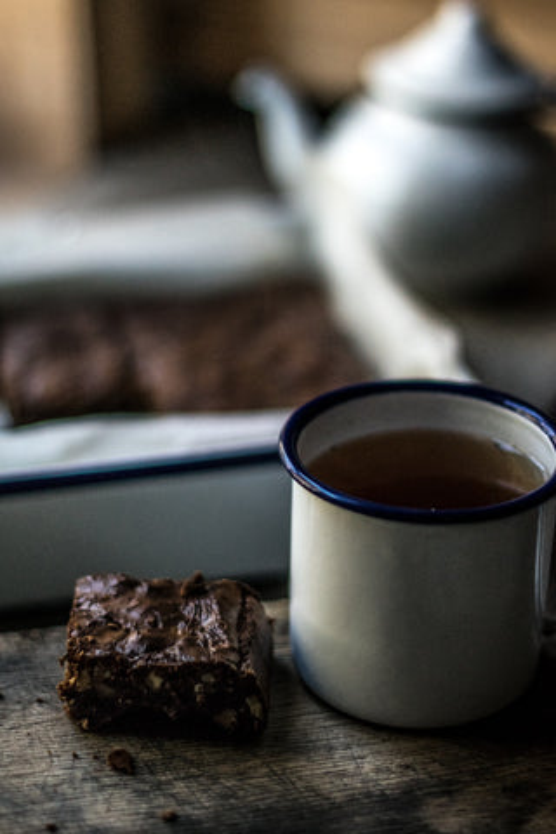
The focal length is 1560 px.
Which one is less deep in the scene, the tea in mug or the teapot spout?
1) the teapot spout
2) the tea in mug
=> 2) the tea in mug
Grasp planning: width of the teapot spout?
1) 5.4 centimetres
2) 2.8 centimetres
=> 2) 2.8 centimetres
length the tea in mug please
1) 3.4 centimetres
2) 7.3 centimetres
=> 2) 7.3 centimetres
